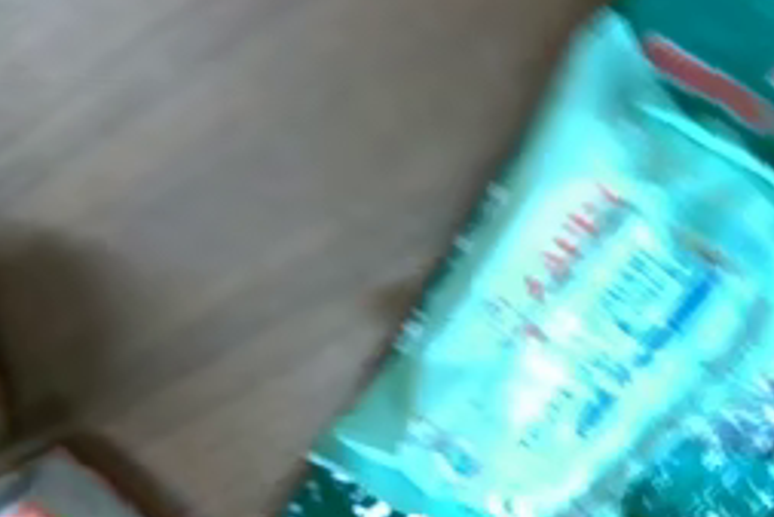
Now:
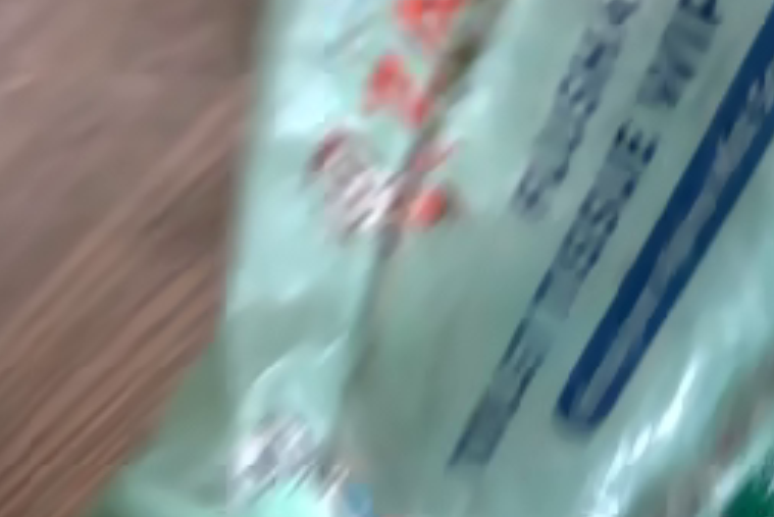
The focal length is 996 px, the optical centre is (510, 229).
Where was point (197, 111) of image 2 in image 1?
[421, 252]
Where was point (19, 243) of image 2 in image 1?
[306, 292]
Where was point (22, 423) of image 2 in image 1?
[265, 382]
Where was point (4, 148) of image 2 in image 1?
[317, 247]
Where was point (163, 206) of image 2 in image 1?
[388, 291]
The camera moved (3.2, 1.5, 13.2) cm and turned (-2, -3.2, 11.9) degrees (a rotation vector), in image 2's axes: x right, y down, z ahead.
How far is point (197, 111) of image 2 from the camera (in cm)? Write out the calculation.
Same point in image 1: (421, 252)
Lens distortion: small
Corrected for the turn = (421, 252) rotated by (2, 3.2, -11.9) degrees = (480, 229)
Disparity in x = 480 - 197 = 283 px
Pixels from centre = 480 - 510 = -30 px
Depth = (focal length × move right - pixels from centre × move ahead) / disparity = (996 × 3.2 - (-30) × 13.2) / 283 = (3187.2 - (-396)) / 283 = 3583.2 / 283 = 12.7 cm
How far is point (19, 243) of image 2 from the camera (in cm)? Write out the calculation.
Same point in image 1: (306, 292)
Lens distortion: small
Corrected for the turn = (306, 292) rotated by (2, 3.2, -11.9) degrees = (377, 291)
Disparity in x = 377 - 19 = 358 px
Pixels from centre = 377 - 510 = -133 px
Depth = (focal length × move right - pixels from centre × move ahead) / disparity = (996 × 3.2 - (-133) × 13.2) / 358 = (3187.2 - (-1755.6)) / 358 = 4942.8 / 358 = 13.8 cm
